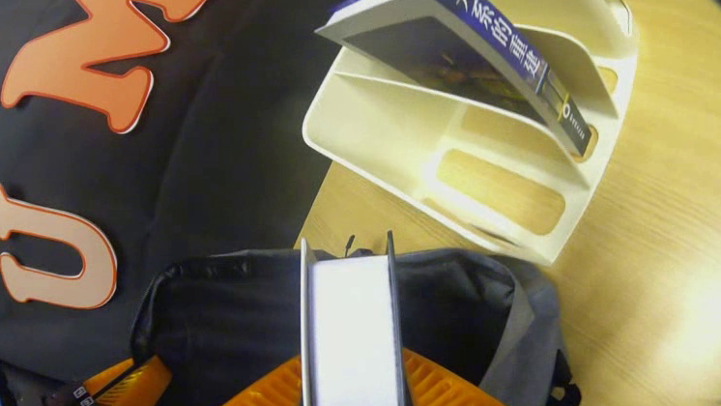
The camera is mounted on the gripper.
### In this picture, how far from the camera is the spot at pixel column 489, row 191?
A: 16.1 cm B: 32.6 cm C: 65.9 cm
B

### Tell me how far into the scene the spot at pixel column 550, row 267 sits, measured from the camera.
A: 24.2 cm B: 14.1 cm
A

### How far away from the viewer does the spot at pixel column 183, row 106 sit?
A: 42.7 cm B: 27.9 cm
A

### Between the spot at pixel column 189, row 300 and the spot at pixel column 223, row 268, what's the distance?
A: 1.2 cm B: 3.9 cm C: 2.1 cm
B

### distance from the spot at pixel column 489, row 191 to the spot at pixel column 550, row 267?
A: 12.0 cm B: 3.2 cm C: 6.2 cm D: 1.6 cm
A

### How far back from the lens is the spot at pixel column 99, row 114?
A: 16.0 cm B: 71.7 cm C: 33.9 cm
C

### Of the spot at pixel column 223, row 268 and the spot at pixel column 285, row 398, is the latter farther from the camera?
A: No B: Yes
A

